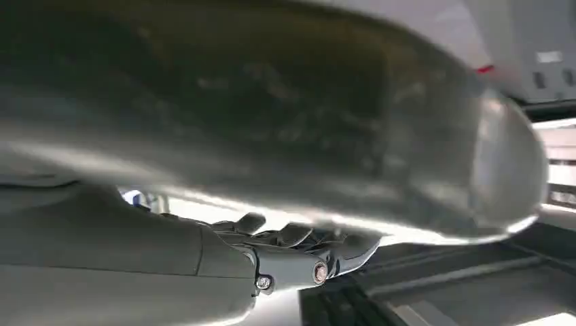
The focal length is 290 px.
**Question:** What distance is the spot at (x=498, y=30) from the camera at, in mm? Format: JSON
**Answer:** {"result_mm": 836}

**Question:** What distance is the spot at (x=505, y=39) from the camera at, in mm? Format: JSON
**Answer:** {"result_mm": 821}

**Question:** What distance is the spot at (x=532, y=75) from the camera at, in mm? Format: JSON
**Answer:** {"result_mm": 790}

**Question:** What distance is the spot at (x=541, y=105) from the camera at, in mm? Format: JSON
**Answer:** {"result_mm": 781}

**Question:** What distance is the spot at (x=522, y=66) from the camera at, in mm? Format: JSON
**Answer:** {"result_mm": 789}

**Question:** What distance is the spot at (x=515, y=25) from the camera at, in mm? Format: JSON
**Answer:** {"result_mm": 792}

